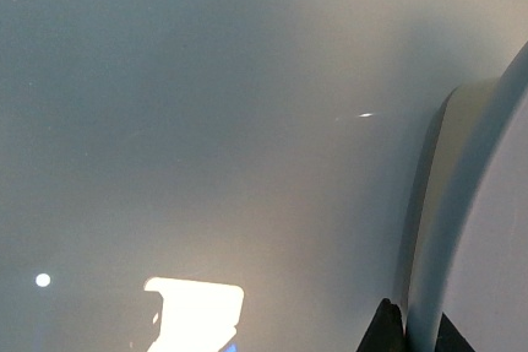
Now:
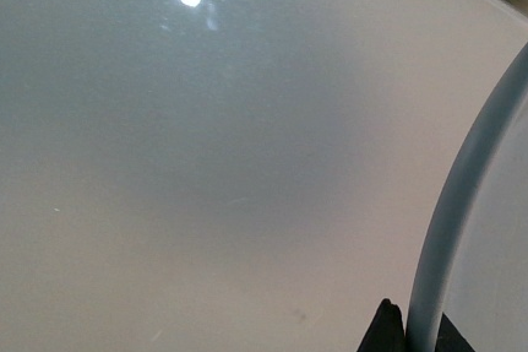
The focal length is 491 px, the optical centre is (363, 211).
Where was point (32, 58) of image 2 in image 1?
out of view
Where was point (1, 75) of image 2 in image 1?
out of view
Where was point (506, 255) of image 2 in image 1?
moved
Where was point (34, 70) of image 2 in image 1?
out of view
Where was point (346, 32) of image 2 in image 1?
out of view
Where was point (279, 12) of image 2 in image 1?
out of view
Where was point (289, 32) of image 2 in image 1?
out of view
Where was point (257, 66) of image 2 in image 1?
out of view
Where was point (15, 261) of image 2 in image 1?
out of view
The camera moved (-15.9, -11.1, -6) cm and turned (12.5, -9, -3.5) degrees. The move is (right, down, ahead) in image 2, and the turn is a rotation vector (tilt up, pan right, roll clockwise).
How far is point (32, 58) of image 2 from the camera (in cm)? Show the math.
Match in image 1: out of view, so can't triangulate
Depth by eye ≈ 30.5 cm
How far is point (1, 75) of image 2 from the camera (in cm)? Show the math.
Match in image 1: out of view, so can't triangulate
Depth by eye ≈ 29.7 cm
